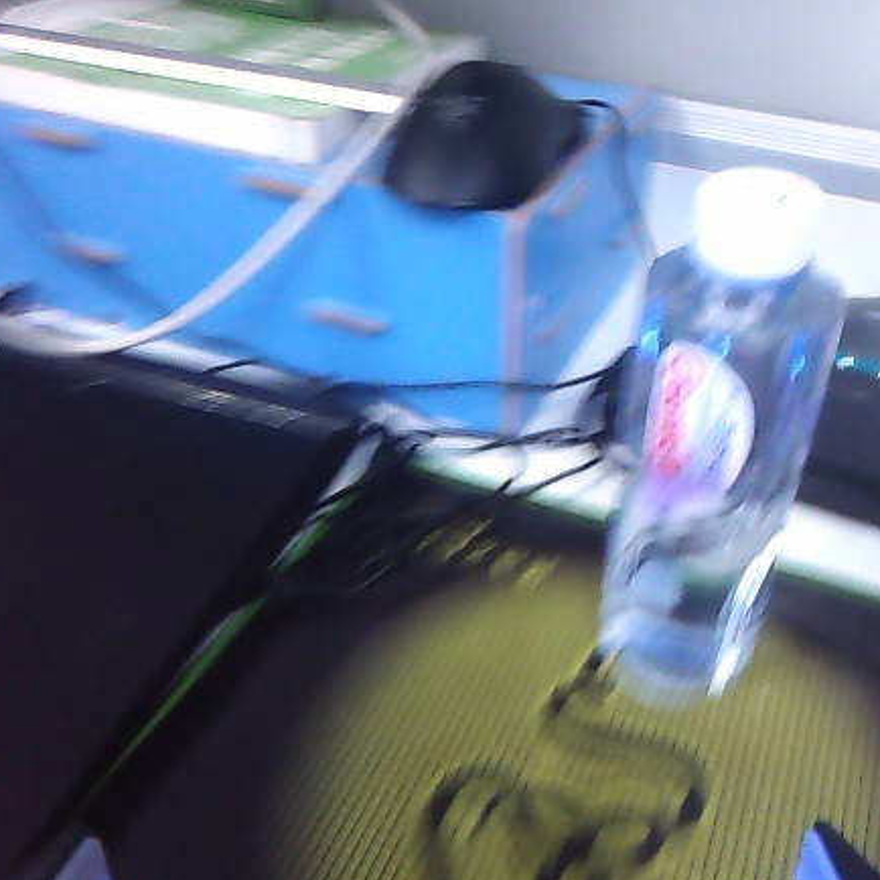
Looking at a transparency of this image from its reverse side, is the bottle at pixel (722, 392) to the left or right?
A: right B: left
B
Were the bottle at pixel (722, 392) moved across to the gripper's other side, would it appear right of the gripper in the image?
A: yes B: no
B
